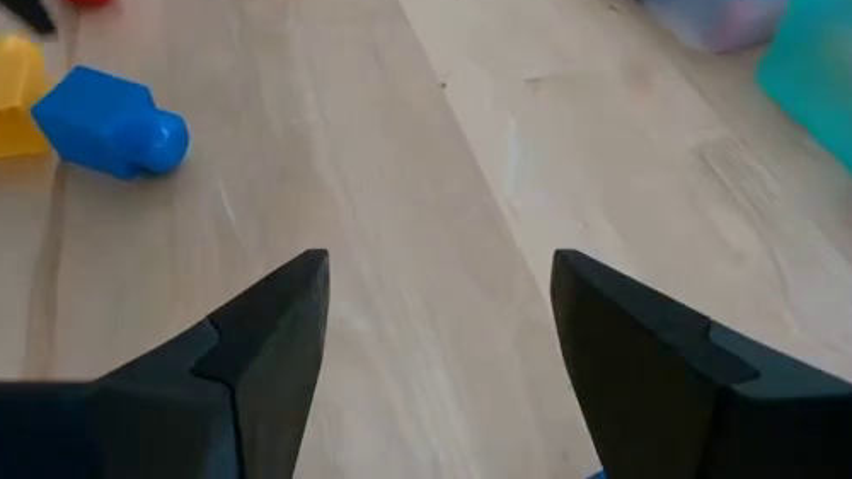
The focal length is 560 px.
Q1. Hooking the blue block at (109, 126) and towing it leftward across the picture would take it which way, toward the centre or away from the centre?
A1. away from the centre

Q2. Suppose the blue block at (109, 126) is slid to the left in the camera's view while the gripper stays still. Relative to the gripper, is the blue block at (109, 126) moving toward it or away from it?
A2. away from it

